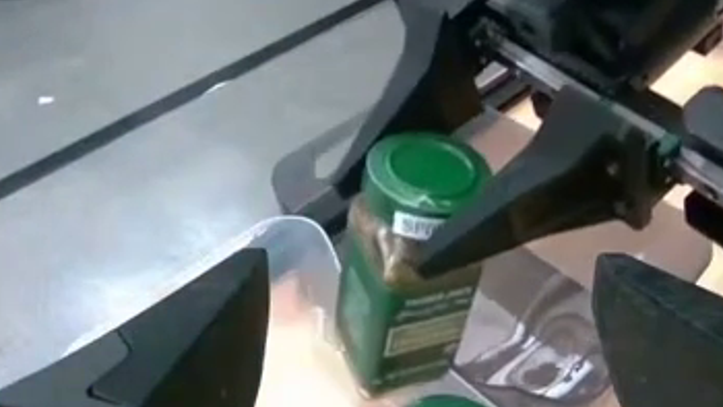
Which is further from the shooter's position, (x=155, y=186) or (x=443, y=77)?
(x=155, y=186)

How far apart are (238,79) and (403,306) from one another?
179.9 cm

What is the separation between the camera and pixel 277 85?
194.1 cm

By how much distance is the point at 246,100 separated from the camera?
188.8cm

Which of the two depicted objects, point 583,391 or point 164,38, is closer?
point 583,391

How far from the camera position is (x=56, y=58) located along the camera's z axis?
6.689ft

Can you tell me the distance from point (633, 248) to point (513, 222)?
0.179 m

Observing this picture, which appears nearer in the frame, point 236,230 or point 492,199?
point 492,199

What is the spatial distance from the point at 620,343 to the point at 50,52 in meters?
2.273

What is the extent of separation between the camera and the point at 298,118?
5.993 feet

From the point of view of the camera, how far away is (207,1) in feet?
7.579

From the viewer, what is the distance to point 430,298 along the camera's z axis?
24.8 centimetres

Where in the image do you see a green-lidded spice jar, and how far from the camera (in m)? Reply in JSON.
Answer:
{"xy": [410, 255], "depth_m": 0.231}

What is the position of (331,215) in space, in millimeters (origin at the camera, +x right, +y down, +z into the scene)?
(-18, 7, 398)

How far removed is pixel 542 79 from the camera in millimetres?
242

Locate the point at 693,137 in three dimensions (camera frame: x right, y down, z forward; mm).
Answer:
(91, -18, 183)

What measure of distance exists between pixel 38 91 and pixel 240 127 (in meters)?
0.638

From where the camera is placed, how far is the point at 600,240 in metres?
0.397
